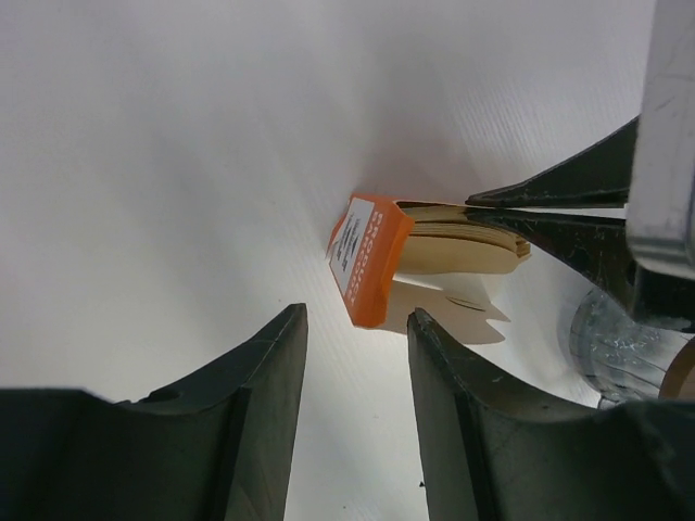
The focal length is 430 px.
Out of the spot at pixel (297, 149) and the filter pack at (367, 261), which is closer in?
the filter pack at (367, 261)
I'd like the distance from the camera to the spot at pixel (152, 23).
~0.254 m
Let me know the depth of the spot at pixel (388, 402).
~0.332 m
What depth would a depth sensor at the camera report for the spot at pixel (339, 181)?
~0.287 m
